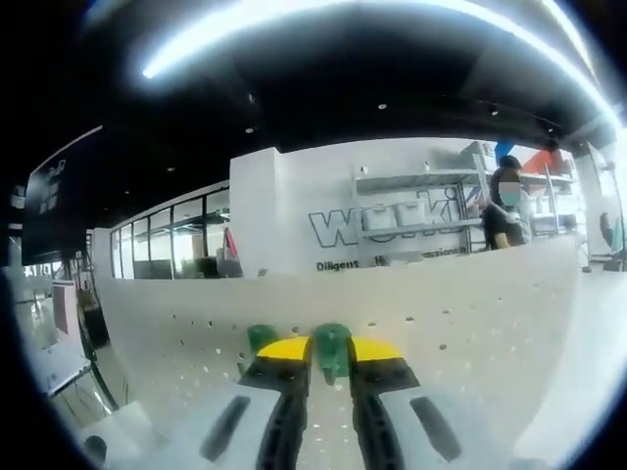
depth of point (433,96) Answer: 1.75m
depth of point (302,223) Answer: 2.71m
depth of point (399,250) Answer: 2.48m
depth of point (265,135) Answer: 2.38m
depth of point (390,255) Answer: 2.47m
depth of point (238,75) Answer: 1.35m
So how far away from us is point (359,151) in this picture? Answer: 2.62m
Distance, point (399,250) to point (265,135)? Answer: 2.26m
